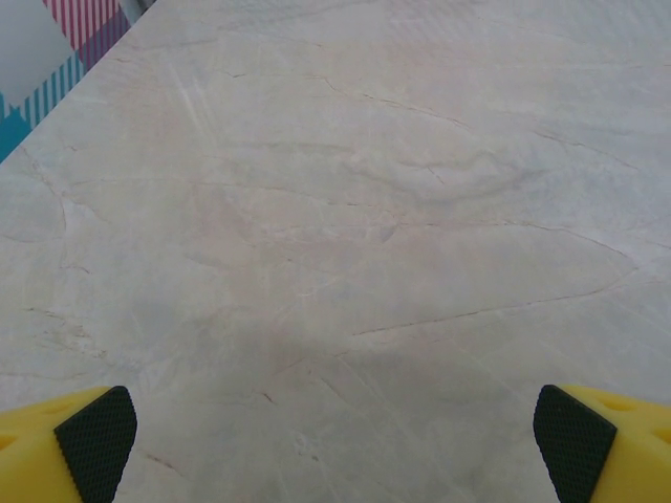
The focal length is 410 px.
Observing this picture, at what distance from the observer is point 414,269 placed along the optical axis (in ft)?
0.589

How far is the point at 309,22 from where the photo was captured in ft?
1.067

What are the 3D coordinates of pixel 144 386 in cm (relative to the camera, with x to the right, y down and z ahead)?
(-7.5, 5.4, 16.4)

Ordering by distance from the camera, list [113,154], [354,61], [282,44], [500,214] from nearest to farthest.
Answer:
[500,214] → [113,154] → [354,61] → [282,44]

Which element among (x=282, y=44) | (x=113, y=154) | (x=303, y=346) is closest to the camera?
(x=303, y=346)

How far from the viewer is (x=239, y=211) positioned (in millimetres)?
214

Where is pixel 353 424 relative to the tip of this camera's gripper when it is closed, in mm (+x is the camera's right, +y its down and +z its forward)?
(8, 26, 52)

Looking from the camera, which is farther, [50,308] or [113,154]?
[113,154]

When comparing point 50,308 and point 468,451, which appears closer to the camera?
point 468,451

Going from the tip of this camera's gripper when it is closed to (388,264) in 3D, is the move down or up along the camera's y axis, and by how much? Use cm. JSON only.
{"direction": "up", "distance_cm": 3.0}

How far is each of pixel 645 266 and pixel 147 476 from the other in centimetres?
20.7

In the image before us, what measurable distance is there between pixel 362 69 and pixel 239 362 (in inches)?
8.22

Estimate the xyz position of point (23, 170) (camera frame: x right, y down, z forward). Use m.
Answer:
(-0.196, -0.053, 0.261)

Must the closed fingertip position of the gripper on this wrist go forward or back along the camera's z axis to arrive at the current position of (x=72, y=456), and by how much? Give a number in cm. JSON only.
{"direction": "back", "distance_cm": 2.0}

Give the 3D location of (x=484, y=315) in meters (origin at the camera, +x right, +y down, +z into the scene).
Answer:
(0.061, 0.025, 0.163)

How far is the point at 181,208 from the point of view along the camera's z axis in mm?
221

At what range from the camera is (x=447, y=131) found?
0.228 m

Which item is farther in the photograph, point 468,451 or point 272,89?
point 272,89

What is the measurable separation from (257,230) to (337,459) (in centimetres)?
11.2

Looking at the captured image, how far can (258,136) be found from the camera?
0.248 meters

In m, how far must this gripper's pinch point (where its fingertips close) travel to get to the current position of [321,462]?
0.059

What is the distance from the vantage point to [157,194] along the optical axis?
0.230 meters

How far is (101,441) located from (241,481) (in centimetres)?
7.3

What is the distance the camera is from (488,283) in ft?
0.561

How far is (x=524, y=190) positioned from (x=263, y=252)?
0.129m

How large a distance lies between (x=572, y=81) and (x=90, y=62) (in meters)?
0.413

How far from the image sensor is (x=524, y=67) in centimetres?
25.3
